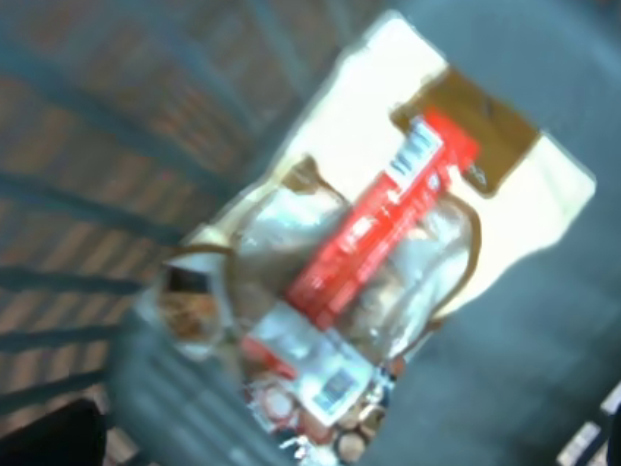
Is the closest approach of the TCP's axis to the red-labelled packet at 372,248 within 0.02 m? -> No
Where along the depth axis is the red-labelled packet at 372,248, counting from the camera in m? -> 0.242 m
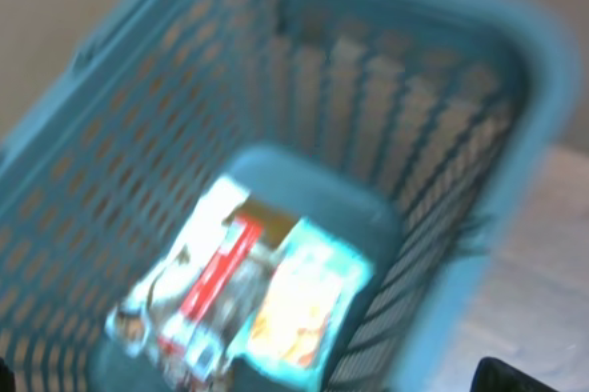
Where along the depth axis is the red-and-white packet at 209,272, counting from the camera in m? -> 0.456 m
